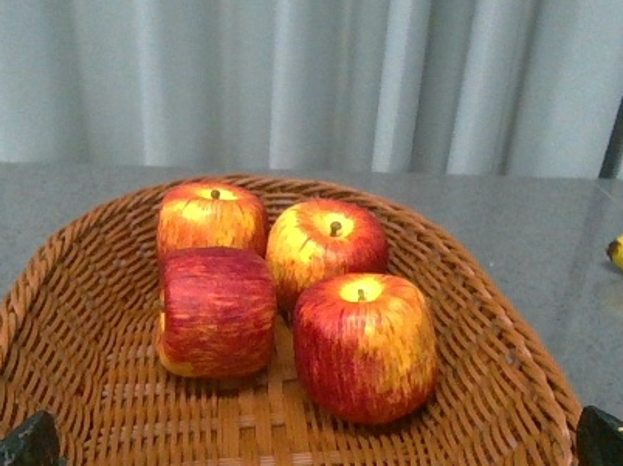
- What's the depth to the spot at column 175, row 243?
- Approx. 34.9 cm
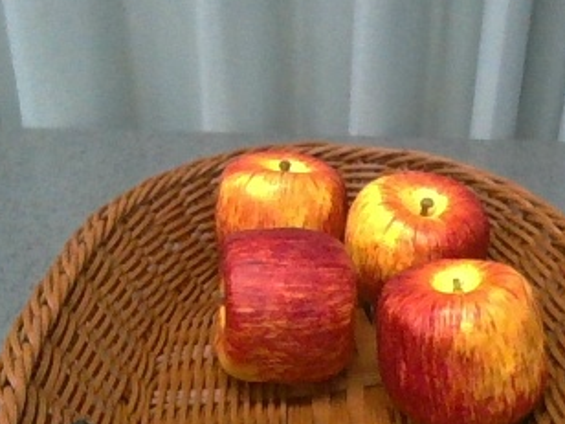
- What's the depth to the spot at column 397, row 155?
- Approx. 42.5 cm
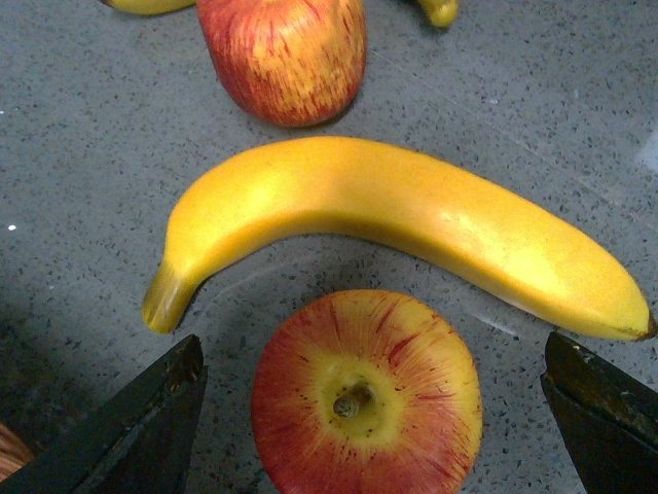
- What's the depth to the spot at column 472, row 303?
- Approx. 17.2 cm
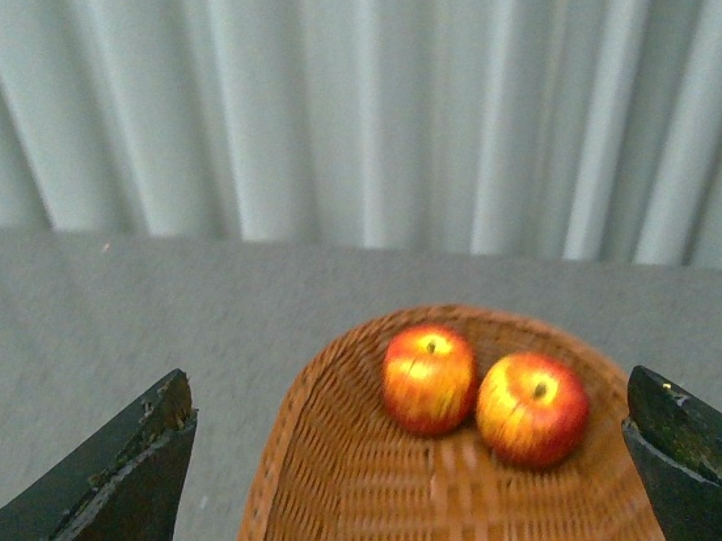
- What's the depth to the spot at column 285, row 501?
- Approx. 29.5 cm
